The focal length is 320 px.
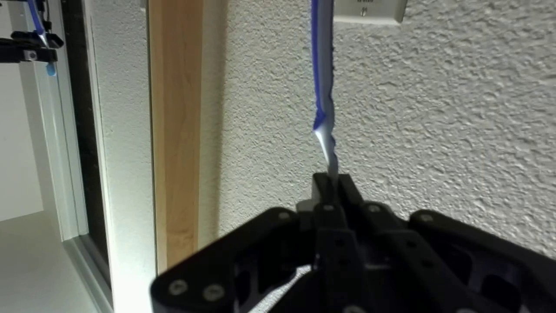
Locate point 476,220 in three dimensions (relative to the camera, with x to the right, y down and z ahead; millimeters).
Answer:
(153, 48, 247)

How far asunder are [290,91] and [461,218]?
0.212 m

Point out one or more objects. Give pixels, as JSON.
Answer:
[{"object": "toothbrush", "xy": [323, 64]}]

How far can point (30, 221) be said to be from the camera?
2.010 m

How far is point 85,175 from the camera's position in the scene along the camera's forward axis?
1.795 m

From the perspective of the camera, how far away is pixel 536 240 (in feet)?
0.729

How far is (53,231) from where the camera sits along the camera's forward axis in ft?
6.319

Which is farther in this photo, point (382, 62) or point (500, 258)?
point (382, 62)

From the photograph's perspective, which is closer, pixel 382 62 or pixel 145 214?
pixel 382 62

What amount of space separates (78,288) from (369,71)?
5.726ft

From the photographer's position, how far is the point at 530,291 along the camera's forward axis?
92 mm

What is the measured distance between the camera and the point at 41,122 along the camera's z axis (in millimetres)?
1727

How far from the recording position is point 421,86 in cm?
26.1

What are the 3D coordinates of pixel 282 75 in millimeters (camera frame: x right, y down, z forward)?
(6, -95, 368)

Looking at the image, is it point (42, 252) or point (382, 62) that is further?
point (42, 252)

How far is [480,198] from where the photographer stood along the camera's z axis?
243 mm

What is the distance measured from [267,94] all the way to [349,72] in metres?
0.119

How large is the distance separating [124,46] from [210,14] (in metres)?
0.359
